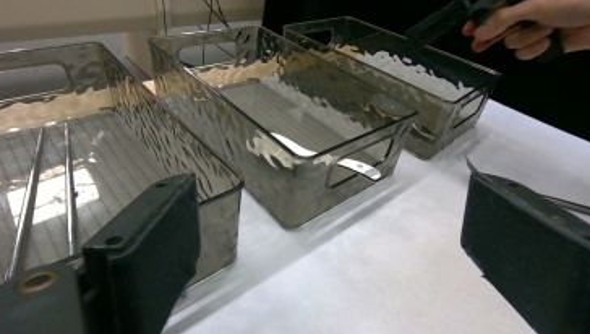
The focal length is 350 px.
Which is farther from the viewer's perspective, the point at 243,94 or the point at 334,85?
the point at 243,94

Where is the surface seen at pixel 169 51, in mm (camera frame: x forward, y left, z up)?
(411, 145, 134)

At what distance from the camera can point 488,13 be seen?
13.37 inches

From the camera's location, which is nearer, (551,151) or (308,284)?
(308,284)

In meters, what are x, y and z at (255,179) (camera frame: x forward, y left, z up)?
(0.303, 0.034, -0.010)

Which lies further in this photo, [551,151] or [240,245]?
[551,151]

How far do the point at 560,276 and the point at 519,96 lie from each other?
3.026 ft

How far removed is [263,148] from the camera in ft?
0.901

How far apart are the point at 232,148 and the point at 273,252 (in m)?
0.100

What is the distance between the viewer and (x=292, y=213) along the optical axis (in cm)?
28.1

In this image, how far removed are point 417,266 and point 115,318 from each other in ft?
0.845

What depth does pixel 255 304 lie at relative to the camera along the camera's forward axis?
0.782 feet

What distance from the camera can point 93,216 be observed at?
278mm

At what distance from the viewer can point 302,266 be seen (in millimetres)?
267

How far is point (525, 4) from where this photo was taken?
32.1 cm

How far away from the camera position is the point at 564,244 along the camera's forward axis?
6.5cm

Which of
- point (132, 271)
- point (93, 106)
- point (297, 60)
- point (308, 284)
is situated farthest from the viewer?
point (297, 60)

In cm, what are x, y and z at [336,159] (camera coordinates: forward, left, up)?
(27.1, -3.2, 0.6)

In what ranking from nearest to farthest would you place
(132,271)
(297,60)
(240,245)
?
(132,271) < (240,245) < (297,60)

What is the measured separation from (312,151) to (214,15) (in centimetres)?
126.2

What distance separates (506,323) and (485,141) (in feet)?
0.906

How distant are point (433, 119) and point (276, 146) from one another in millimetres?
206

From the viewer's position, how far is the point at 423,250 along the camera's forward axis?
0.294 meters
